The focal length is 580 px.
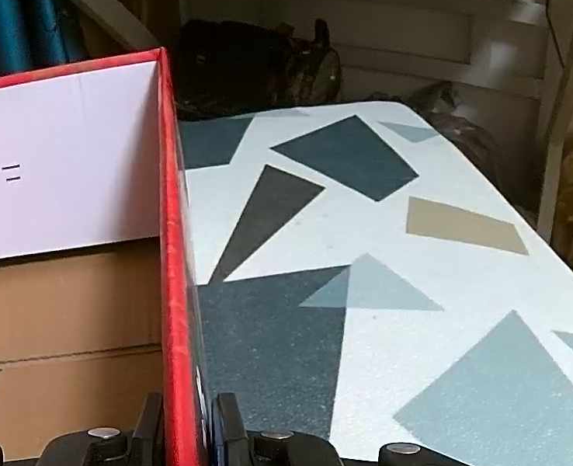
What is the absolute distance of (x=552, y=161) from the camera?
2.941 ft

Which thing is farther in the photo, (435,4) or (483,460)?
(435,4)

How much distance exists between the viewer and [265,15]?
1156 millimetres

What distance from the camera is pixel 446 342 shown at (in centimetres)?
30.7

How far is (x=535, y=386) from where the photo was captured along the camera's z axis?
278 mm

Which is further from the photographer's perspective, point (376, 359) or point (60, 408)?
point (376, 359)

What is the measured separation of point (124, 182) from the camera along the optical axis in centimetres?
34.8

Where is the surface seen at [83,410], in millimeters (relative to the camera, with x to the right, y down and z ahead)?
(-97, 86, 259)

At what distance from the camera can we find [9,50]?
0.632m

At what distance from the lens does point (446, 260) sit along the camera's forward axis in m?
0.371

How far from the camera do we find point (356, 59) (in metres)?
1.150

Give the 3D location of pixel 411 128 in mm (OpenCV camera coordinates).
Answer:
(123, -101, 549)

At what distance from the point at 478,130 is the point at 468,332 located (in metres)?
0.868

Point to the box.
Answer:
(175, 272)

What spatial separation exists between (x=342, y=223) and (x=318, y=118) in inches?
7.65

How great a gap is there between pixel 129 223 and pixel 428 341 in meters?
0.195

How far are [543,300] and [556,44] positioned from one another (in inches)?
32.19

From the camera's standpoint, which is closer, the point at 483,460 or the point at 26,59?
the point at 483,460
